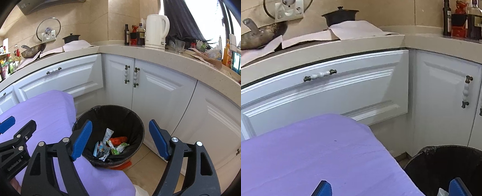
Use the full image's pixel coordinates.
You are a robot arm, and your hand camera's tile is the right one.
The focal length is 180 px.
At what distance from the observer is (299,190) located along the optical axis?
0.23 m

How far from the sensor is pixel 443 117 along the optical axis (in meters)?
0.67

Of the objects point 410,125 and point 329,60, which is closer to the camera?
point 329,60

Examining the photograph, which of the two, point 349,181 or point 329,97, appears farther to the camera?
point 329,97

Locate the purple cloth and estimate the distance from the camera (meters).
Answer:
[272,173], 0.275 meters

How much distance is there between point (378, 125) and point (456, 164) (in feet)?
1.65

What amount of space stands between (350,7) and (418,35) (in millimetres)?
695

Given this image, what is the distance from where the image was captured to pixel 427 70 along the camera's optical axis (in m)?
0.70

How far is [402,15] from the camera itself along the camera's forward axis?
36.16 inches

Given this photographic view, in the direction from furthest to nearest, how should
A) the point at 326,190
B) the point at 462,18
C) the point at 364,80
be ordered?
the point at 462,18
the point at 364,80
the point at 326,190

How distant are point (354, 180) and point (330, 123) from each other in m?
0.20

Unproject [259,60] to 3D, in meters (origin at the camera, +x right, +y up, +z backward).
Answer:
(-0.372, 0.155, -0.561)

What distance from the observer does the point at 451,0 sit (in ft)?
2.81

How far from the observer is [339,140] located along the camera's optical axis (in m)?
0.34

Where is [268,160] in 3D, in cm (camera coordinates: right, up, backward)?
(-19.6, -11.5, -31.1)

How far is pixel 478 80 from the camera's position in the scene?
48.0 centimetres

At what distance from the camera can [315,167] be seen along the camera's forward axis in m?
0.28

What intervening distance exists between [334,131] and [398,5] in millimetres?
860
